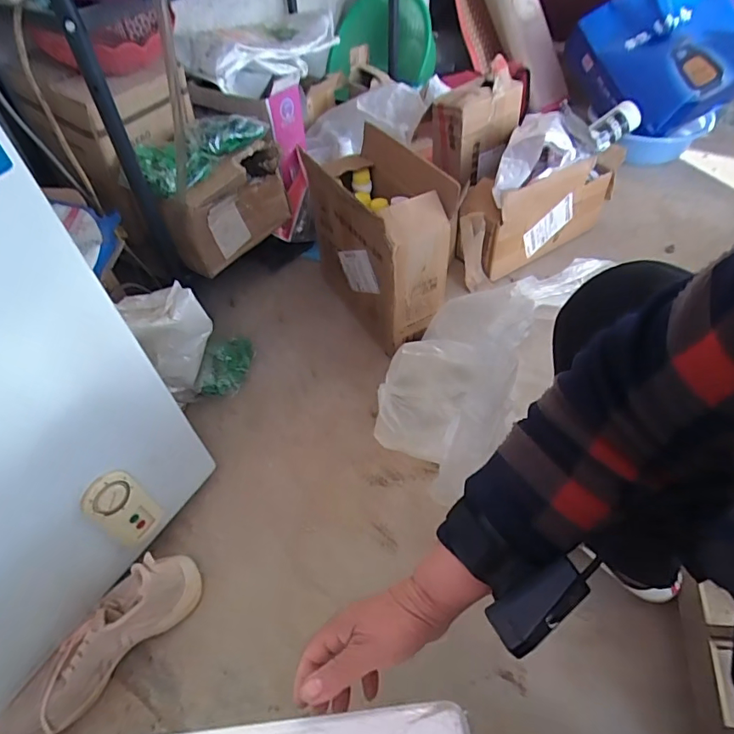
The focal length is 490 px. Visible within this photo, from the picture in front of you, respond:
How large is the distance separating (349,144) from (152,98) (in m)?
0.386

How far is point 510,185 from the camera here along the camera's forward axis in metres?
0.850

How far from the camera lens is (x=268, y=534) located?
67.4 centimetres

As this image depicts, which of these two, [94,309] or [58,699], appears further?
[58,699]

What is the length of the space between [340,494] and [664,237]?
947 millimetres

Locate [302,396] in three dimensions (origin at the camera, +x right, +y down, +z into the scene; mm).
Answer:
(-111, 50, 826)

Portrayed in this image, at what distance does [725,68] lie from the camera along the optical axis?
1.059 m

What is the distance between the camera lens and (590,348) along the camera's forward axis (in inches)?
13.82

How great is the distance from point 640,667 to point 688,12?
1.368m

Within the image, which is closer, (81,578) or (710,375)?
(710,375)

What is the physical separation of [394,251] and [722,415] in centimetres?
48.7

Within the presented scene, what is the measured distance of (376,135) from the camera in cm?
81.7

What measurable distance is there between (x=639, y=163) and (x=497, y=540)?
1178 mm

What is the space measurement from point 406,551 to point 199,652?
281 millimetres

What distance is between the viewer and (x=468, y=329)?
2.191 feet

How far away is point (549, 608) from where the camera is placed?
0.321 m

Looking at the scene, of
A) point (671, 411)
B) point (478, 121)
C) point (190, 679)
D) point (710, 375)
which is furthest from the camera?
point (478, 121)

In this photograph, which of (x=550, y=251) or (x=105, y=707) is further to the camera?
(x=550, y=251)

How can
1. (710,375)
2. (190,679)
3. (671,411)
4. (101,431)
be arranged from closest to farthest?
(710,375), (671,411), (101,431), (190,679)

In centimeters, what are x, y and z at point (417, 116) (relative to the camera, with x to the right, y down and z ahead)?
(11.2, -55.5, 107.8)

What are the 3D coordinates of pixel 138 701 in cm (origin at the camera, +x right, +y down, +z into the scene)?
(-26.5, 38.9, 56.6)

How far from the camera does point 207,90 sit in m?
0.965

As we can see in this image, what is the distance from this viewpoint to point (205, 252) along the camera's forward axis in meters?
0.848
